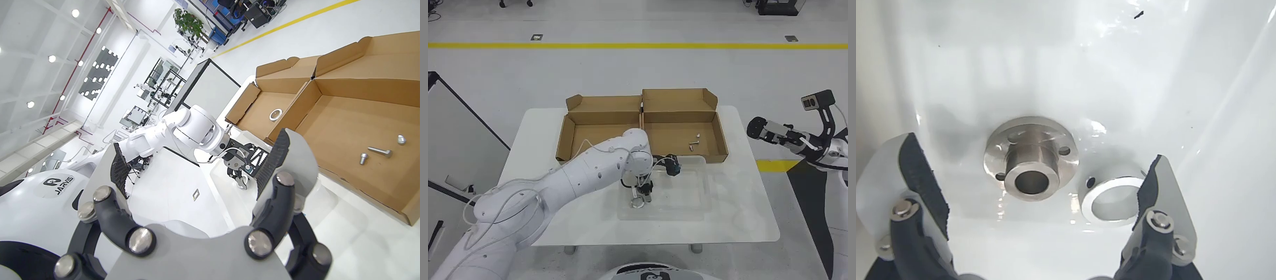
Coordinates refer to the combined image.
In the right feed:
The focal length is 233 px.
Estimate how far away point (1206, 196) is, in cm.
17.5
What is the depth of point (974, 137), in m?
0.133
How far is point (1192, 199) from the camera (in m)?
0.175
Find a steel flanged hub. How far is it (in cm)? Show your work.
Location: (1031, 158)
Endpoints: (1003, 184), (1061, 125)
Size in pixels = sqrt((1061 - 1003)^2 + (184 - 125)^2) = 83 px
Real size: about 4.5 cm
Depth = focal length * real size / size in pixels = 233 * 4.5 / 83 = 12.6 cm
